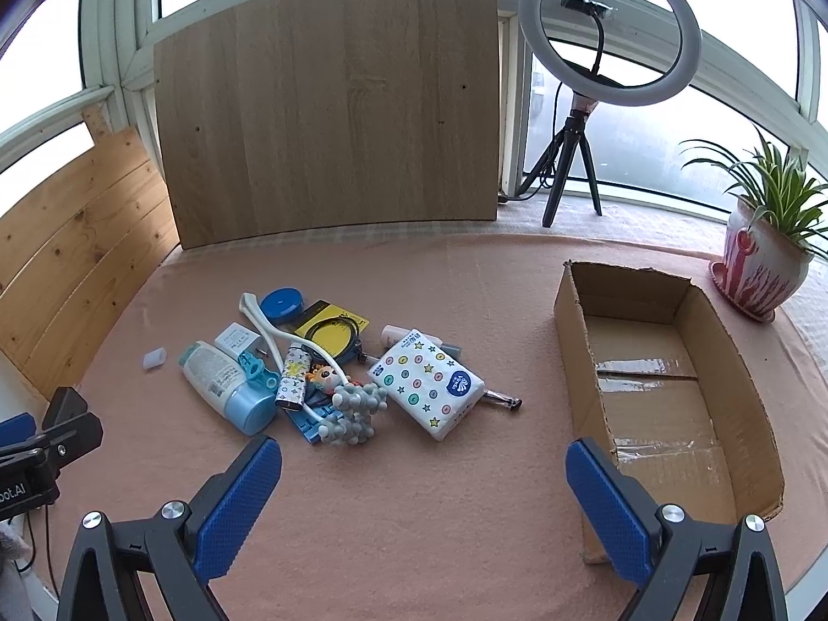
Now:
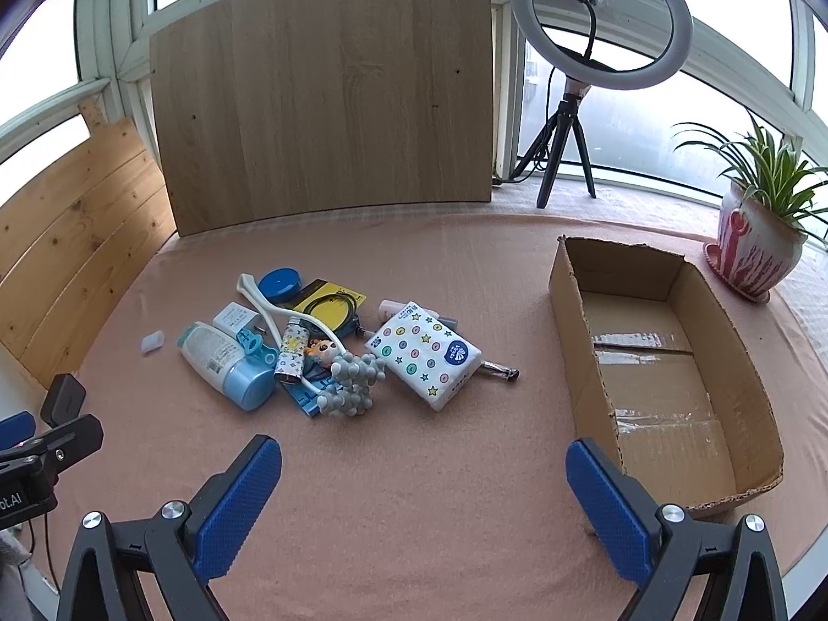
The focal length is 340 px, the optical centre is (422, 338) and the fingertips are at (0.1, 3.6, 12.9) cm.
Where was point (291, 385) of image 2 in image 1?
[293, 411]
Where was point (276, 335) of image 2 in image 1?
[278, 359]
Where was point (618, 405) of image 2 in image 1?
[620, 434]
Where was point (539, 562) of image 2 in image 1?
[537, 589]
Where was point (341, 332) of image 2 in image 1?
[343, 358]
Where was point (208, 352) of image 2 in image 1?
[210, 374]
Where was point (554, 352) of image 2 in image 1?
[558, 379]
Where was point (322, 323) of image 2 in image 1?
[323, 350]
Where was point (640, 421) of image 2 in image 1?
[642, 451]
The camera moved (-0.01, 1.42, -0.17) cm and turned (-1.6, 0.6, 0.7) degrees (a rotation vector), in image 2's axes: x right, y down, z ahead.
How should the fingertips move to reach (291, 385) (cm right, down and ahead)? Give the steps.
In image 1: (293, 411)
Lens distortion: too large to triangulate
Depth ≈ 25.7 cm
Right of the camera ≈ -10.5 cm
Down from the camera ≈ 3.8 cm
Offset = (right, down, depth) − fingertips = (-10.5, 3.8, 25.7) − (0.1, 3.6, 12.9) = (-10.6, 0.2, 12.8) cm
Between the fingers? no
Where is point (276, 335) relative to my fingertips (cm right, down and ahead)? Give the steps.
In image 1: (278, 359)
Lens distortion: too large to triangulate
Depth ≈ 27.7 cm
Right of the camera ≈ -12.7 cm
Down from the camera ≈ -0.2 cm
Offset = (right, down, depth) − fingertips = (-12.7, -0.2, 27.7) − (0.1, 3.6, 12.9) = (-12.8, -3.8, 14.8) cm
Between the fingers? no
